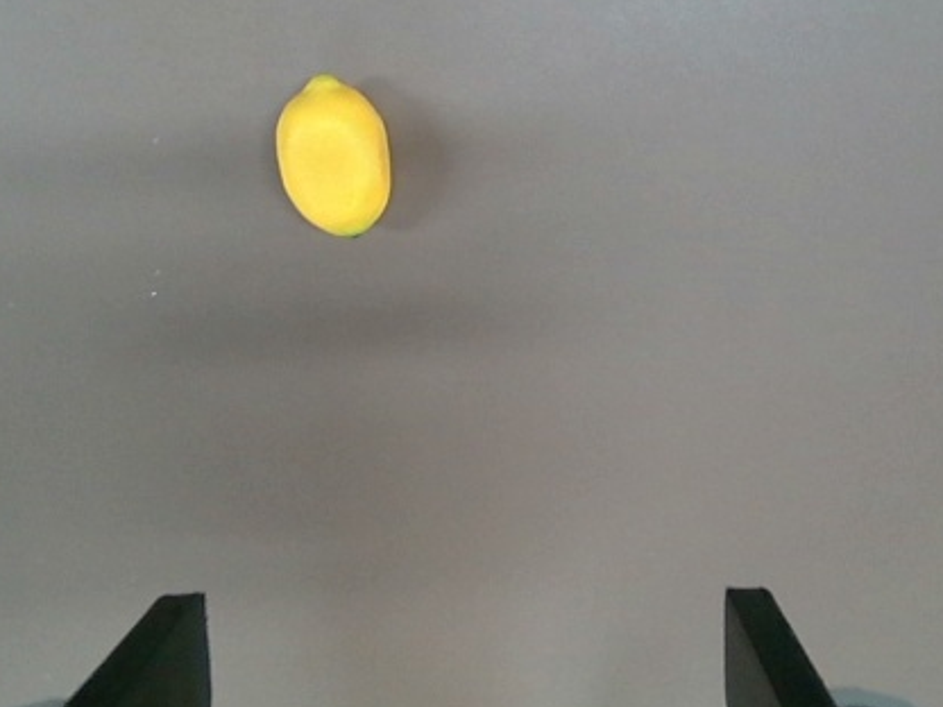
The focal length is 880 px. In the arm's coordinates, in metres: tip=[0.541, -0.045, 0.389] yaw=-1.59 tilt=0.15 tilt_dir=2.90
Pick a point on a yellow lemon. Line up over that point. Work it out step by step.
Yellow lemon: pixel (329, 125)
Going straight down, the gripper lands at: (521, 220)
Gap right in the picture ~ -0.100 m
Gap up in the picture ~ 0.063 m
Picture right, in the arm's axes = (cos(yaw), sin(yaw)) = (cos(-1.59), sin(-1.59)) = (-0.019, -1.000)
Picture up, in the arm's axes = (-sin(yaw), cos(yaw)) = (1.000, -0.019)
Move = gap right * picture right + gap up * picture up = -0.100 * (-0.019, -1.000) + 0.063 * (1.000, -0.019) = (0.065, 0.099) m
New position = tip + move = (0.541, -0.045) + (0.065, 0.099) = (0.606, 0.054) m
Distance to move = sqrt(0.065**2 + 0.099**2) = 0.118 m
Lined up before the move (within 0.02 m)? 0.118 >= 0.02, so no
